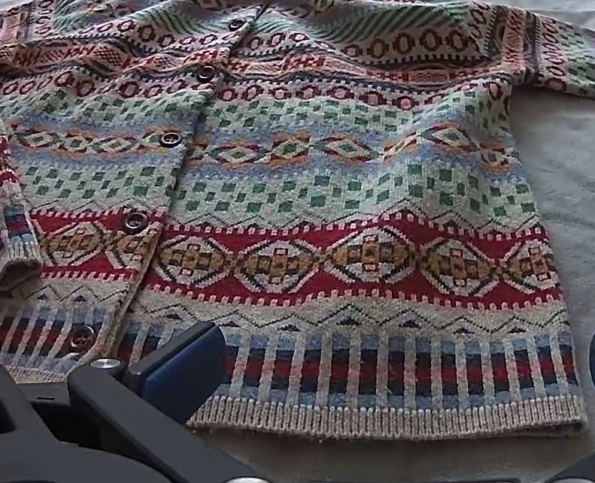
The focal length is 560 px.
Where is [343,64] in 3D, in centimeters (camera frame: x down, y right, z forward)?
(-13.3, 3.2, 40.7)

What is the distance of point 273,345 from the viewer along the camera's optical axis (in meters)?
0.24

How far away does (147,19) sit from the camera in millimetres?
454

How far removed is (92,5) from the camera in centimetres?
52.7

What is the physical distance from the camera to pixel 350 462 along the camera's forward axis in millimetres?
207

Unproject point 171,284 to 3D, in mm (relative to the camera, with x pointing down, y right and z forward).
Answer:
(21, -62, 270)

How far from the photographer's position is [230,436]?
0.22m

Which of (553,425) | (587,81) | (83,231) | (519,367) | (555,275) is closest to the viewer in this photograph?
(553,425)

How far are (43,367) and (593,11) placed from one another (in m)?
0.62

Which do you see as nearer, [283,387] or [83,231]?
[283,387]

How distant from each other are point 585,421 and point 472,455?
0.159ft

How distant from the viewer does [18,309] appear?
0.26 metres

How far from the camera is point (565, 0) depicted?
21.86 inches

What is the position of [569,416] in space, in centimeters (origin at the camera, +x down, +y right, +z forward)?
(7.3, 10.6, 19.9)

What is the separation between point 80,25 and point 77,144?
0.657 feet

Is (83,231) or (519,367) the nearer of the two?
(519,367)

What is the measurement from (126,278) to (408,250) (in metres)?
0.14

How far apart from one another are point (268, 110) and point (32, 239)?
175mm

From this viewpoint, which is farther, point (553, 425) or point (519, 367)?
point (519, 367)

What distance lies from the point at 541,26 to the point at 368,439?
0.44m

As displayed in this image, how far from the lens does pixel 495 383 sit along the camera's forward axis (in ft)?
0.73

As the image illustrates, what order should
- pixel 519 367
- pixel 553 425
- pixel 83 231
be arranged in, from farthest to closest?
pixel 83 231, pixel 519 367, pixel 553 425

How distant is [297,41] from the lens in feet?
1.40
